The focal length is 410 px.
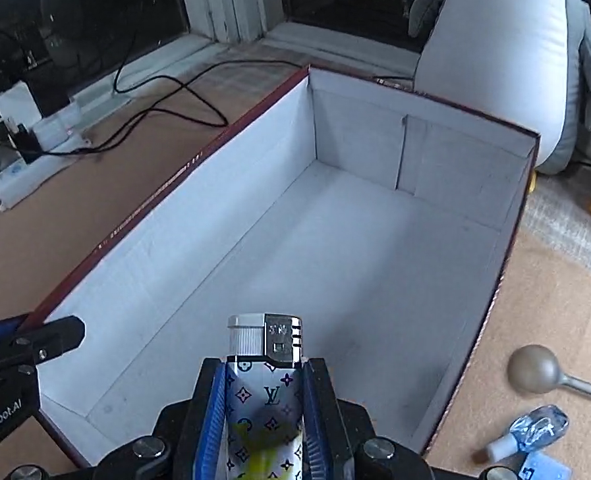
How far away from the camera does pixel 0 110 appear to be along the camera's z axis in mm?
367

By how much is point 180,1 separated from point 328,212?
47.7cm

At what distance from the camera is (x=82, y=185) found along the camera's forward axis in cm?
40.5

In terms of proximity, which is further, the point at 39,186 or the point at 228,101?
the point at 228,101

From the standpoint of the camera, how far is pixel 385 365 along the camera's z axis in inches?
10.11

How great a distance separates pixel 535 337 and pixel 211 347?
23.9 cm

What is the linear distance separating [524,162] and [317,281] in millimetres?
182

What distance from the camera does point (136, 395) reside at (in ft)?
0.815

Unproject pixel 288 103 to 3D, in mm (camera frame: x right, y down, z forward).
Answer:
(-5, -108, 310)

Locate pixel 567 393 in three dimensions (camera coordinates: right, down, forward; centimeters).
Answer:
(19.7, 10.4, 22.7)

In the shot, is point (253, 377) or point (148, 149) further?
point (148, 149)

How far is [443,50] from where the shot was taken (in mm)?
343

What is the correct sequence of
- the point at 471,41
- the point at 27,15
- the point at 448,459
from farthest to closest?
the point at 27,15
the point at 471,41
the point at 448,459

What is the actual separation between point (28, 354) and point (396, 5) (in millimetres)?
560

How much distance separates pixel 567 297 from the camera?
0.906ft

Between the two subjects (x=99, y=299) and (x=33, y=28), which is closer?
(x=99, y=299)

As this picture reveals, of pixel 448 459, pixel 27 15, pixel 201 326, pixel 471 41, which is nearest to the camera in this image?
pixel 448 459

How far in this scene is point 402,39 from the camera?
510 millimetres

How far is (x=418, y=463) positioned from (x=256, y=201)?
0.278 m

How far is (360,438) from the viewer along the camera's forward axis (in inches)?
3.20

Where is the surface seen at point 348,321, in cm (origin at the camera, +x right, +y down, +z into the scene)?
(3.8, 5.7, 28.0)

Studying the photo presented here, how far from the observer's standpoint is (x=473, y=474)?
203 millimetres

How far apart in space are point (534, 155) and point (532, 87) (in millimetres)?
114
